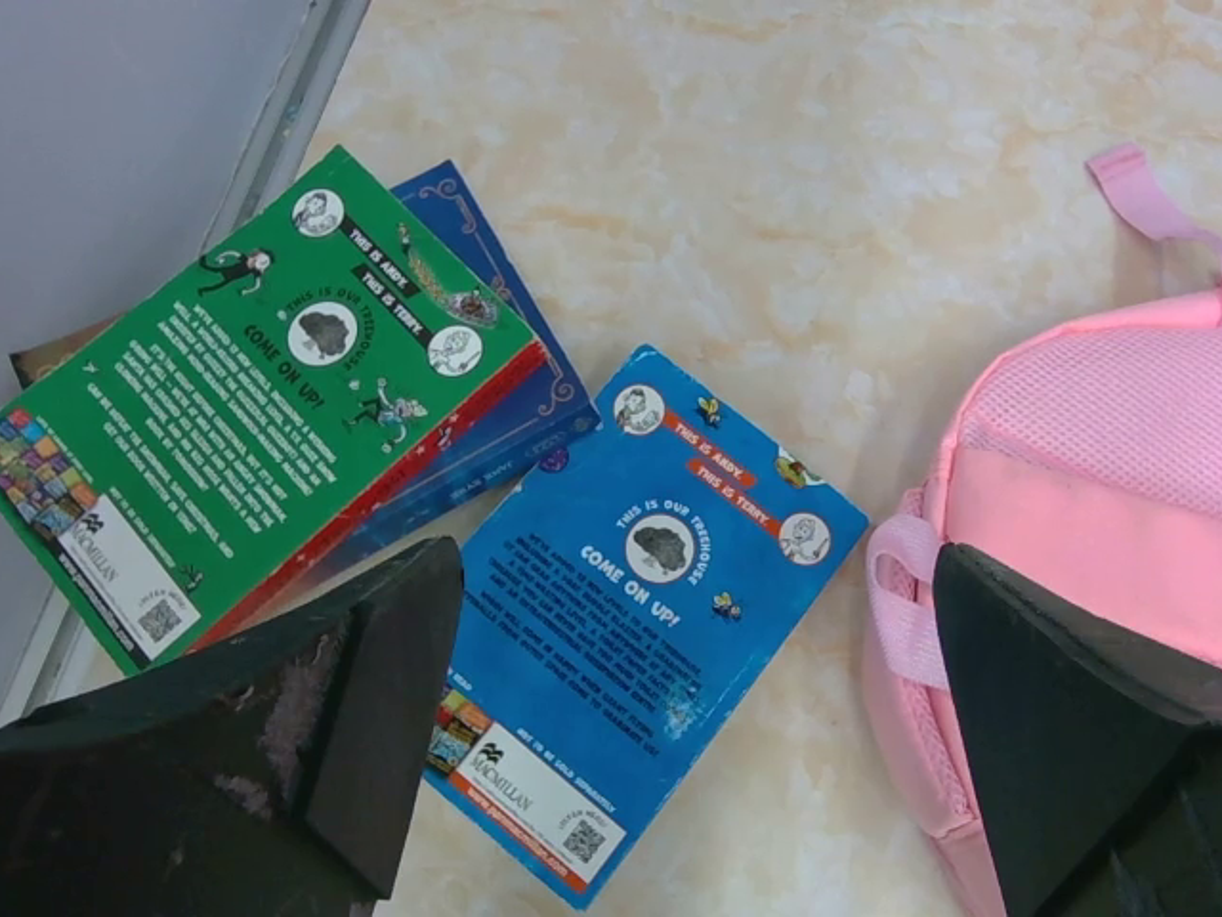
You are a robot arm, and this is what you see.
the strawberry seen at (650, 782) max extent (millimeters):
Can't see any strawberry.
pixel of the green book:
(231, 402)
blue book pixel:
(631, 612)
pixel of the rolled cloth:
No rolled cloth visible.
